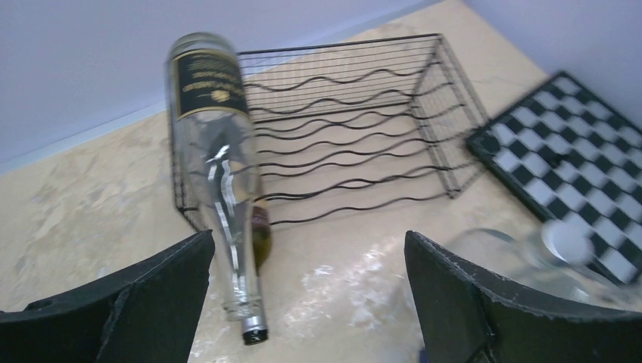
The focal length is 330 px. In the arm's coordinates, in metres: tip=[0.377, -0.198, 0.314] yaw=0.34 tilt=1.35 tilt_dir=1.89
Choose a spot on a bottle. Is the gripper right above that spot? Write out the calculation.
Bottle: pixel (213, 128)
Going straight down, the gripper lands at: (299, 318)
Error right in the image ≈ -0.091 m
Error up in the image ≈ 0.148 m
Image right, in the arm's axes = (cos(yaw), sin(yaw)) = (cos(0.34), sin(0.34)) = (0.943, 0.333)
Image up, in the arm's axes = (-sin(yaw), cos(yaw)) = (-0.333, 0.943)
Move = error right × image right + error up × image up = -0.091 × (0.943, 0.333) + 0.148 × (-0.333, 0.943) = (-0.135, 0.109) m
New position = tip + move = (0.377, -0.198) + (-0.135, 0.109) = (0.242, -0.089) m
Length of the move = √((-0.135)² + 0.109²) = 0.174 m
Lined up (within 0.02 m)? 0.174 ≥ 0.02, so no
